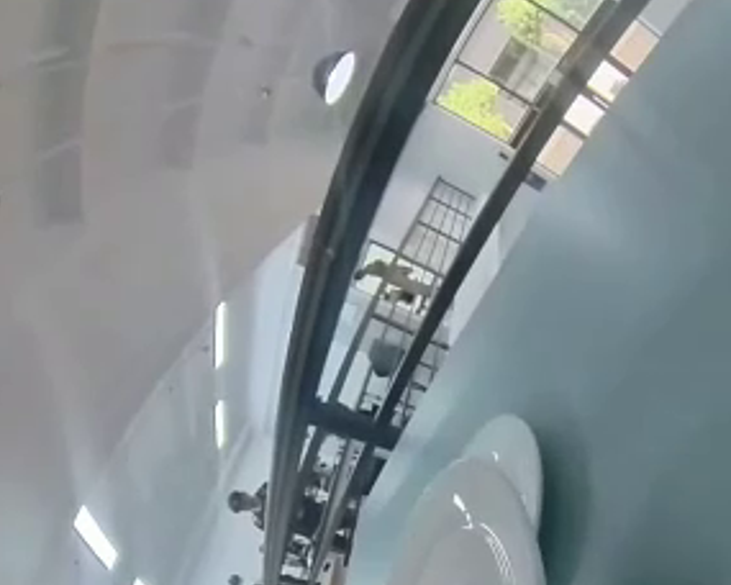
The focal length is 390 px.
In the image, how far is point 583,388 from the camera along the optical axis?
201mm

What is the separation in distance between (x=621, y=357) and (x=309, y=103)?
21.914 feet

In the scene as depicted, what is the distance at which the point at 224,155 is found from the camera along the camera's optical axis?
523.3 cm

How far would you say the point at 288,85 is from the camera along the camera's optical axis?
5563 millimetres

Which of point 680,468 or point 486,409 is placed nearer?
point 680,468

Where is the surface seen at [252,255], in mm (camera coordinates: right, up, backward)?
(-1112, 379, -4198)

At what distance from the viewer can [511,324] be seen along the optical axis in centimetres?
37.8

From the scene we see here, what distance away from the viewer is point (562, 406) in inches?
8.48

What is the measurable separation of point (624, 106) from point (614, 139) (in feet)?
0.17

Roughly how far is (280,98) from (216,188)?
68.00 inches

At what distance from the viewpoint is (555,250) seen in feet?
1.15

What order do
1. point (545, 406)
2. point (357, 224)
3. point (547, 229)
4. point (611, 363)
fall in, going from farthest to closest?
point (357, 224), point (547, 229), point (545, 406), point (611, 363)

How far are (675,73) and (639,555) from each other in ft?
1.27

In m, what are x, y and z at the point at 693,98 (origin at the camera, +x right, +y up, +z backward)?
(0.219, 0.166, -0.222)

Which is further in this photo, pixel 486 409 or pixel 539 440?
pixel 486 409

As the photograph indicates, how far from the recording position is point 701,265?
0.14 meters

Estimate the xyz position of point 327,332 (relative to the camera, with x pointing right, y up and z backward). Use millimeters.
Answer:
(-76, -75, -801)

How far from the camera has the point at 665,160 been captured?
223 mm

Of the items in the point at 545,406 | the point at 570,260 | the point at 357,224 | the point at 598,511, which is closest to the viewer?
the point at 598,511

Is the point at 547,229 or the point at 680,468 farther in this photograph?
the point at 547,229

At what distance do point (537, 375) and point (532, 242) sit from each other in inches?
8.32

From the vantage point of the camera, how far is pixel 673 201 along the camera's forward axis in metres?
0.20

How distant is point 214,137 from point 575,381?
17.838ft
